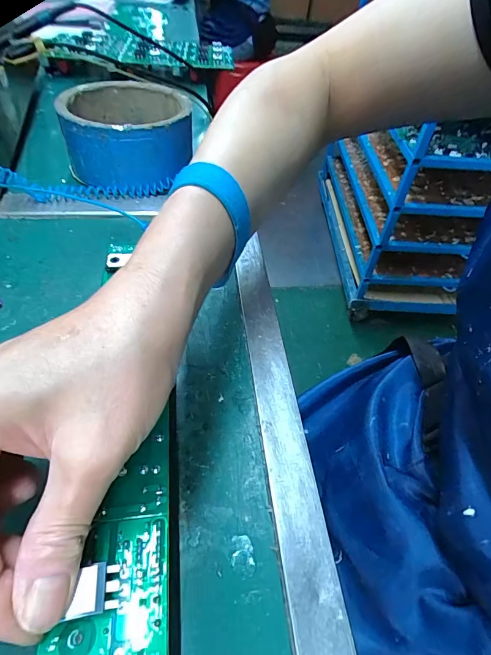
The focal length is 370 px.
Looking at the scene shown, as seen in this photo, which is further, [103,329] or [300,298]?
[300,298]

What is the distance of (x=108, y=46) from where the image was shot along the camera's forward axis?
0.604 meters

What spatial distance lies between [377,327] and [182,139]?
111.9 cm

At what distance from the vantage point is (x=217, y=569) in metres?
0.168

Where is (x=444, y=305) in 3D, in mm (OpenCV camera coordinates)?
(663, -72, 1240)

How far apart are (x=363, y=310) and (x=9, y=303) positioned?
112.4 centimetres

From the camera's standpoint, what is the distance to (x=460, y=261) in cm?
122.5

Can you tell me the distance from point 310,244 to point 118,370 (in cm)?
143.2

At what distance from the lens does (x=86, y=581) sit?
132 mm

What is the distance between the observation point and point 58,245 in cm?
31.0

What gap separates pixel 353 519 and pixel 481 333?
16.3 centimetres

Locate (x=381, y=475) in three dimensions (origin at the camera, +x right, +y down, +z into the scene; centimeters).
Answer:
(9.8, 10.7, 26.9)

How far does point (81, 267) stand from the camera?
0.292 metres

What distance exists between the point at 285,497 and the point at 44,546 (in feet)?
0.355

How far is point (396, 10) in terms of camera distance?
232 millimetres

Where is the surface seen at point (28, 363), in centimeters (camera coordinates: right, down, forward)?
(-6.9, 1.1, 11.9)

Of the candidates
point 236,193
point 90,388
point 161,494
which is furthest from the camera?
point 236,193

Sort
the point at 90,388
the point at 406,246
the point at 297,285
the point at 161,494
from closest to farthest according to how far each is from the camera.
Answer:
the point at 90,388 < the point at 161,494 < the point at 406,246 < the point at 297,285

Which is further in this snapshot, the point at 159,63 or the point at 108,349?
the point at 159,63

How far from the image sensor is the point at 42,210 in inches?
12.96

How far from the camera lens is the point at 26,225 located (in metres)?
0.325

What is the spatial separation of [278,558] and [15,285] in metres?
0.253
